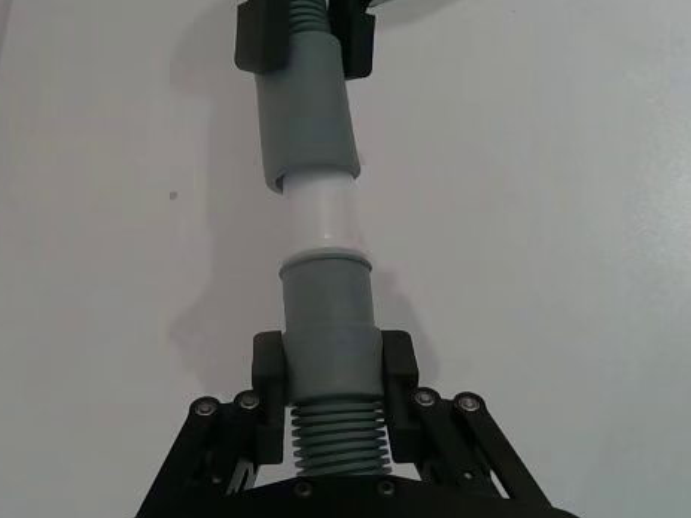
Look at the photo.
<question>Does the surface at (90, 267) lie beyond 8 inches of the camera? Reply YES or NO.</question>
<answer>YES</answer>
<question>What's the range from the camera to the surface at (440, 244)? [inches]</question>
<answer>12.7</answer>
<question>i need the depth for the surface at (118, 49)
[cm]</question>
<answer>44.7</answer>
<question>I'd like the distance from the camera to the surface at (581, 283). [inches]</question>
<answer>11.8</answer>
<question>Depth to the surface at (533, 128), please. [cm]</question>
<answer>33.8</answer>
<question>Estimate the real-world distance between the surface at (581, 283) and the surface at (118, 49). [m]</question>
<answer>0.371</answer>
